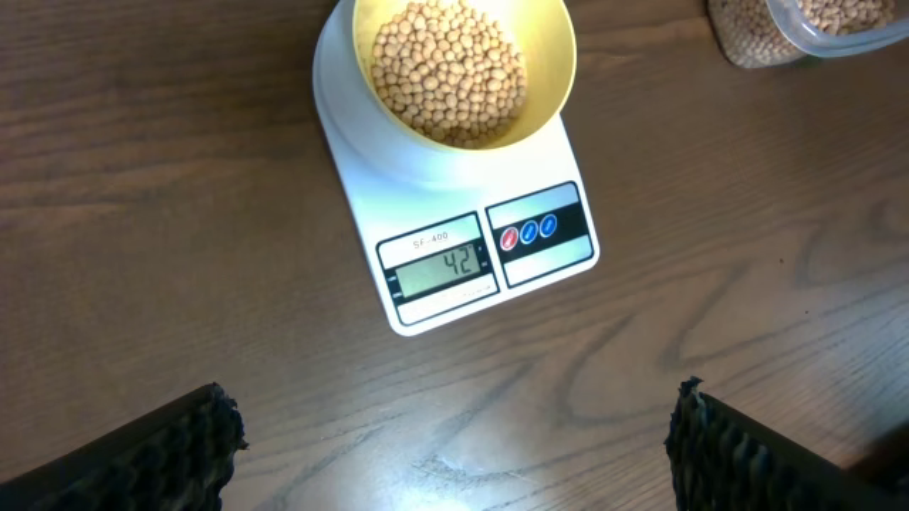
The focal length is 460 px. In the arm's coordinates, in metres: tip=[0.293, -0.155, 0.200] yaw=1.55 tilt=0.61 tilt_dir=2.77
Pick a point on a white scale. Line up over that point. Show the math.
White scale: pixel (475, 222)
Where the gripper would land: (379, 343)
Offset right in the image ≈ 0.055 m
Offset up in the image ≈ 0.078 m
Image right, in the arm's axes = (cos(yaw), sin(yaw)) = (cos(1.55), sin(1.55)) = (0.021, 1.000)
Image up, in the arm's axes = (-sin(yaw), cos(yaw)) = (-1.000, 0.021)
Move = offset right · image right + offset up · image up = 0.055 · (0.021, 1.000) + 0.078 · (-1.000, 0.021) = (-0.077, 0.057) m
Target = tip + move = (0.293, -0.155) + (-0.077, 0.057) = (0.216, -0.098) m
Length of the move = √((-0.077)² + 0.057²) = 0.096 m
Lined up to begin with (within 0.02 m)? 0.096 ≥ 0.02, so no
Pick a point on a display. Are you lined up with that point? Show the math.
Display: pixel (446, 267)
Where the gripper would land: (379, 343)
Offset right in the image ≈ 0.039 m
Offset up in the image ≈ 0.049 m
Image right, in the arm's axes = (cos(yaw), sin(yaw)) = (cos(1.55), sin(1.55)) = (0.021, 1.000)
Image up, in the arm's axes = (-sin(yaw), cos(yaw)) = (-1.000, 0.021)
Move = offset right · image right + offset up · image up = 0.039 · (0.021, 1.000) + 0.049 · (-1.000, 0.021) = (-0.048, 0.040) m
Target = tip + move = (0.293, -0.155) + (-0.048, 0.040) = (0.245, -0.115) m
Length of the move = √((-0.048)² + 0.040²) = 0.062 m
Lined up (within 0.02 m)? 0.062 ≥ 0.02, so no
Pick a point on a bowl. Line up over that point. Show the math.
Bowl: pixel (544, 23)
Where the gripper would land: (379, 343)
Offset right in the image ≈ 0.081 m
Offset up in the image ≈ 0.185 m
Image right, in the arm's axes = (cos(yaw), sin(yaw)) = (cos(1.55), sin(1.55)) = (0.021, 1.000)
Image up, in the arm's axes = (-sin(yaw), cos(yaw)) = (-1.000, 0.021)
Move = offset right · image right + offset up · image up = 0.081 · (0.021, 1.000) + 0.185 · (-1.000, 0.021) = (-0.183, 0.085) m
Target = tip + move = (0.293, -0.155) + (-0.183, 0.085) = (0.110, -0.070) m
Length of the move = √((-0.183)² + 0.085²) = 0.202 m
Lined up to begin with (within 0.02 m)? 0.202 ≥ 0.02, so no
